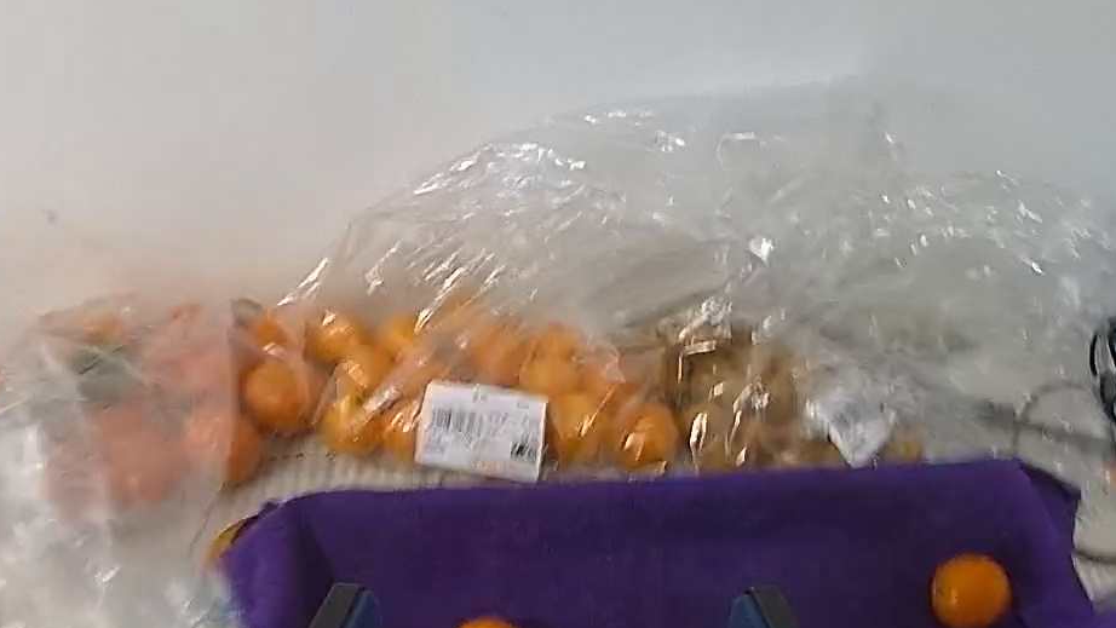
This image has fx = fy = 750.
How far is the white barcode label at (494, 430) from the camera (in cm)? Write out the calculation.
Physical span ≈ 6.0 cm
Edges: (414, 423), (546, 436)
Apparent span = sqrt((546 - 414)^2 + (436 - 423)^2) = 133 px
Distance from the camera = focal length * physical span / apparent span = 750 * 6.0 / 133 = 33.8 cm
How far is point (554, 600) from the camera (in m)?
0.287
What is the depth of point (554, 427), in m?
0.328
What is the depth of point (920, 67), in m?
0.346
